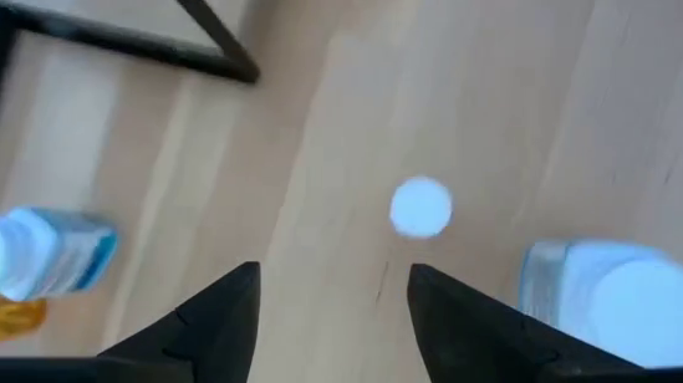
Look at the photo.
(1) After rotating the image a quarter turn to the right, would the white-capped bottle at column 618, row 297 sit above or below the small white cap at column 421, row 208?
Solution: Below.
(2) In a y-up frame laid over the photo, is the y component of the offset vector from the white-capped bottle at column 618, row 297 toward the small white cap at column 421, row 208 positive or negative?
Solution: Positive.
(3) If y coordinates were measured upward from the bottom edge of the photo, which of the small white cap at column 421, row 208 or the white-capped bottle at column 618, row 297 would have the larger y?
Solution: The small white cap.
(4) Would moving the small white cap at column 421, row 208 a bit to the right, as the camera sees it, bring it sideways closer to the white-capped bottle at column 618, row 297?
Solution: Yes.
